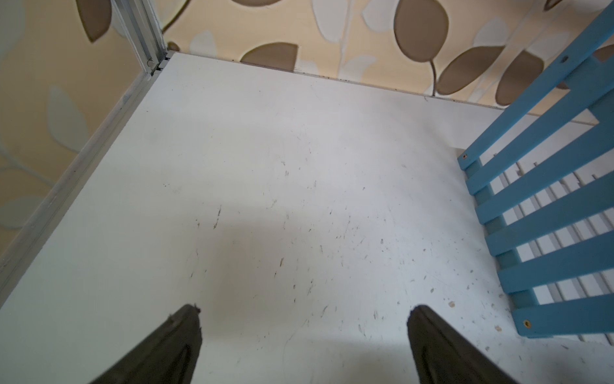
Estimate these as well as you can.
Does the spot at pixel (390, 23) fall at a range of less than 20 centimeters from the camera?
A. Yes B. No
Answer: B.
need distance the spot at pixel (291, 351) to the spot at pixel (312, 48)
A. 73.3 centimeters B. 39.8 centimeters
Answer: B.
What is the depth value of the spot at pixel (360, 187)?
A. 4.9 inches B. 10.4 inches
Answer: B.
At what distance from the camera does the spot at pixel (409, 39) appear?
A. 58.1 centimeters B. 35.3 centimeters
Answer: B.
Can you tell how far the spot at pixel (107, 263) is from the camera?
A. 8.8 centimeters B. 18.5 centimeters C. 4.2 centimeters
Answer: B.
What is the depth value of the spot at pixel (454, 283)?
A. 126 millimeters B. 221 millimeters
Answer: B.
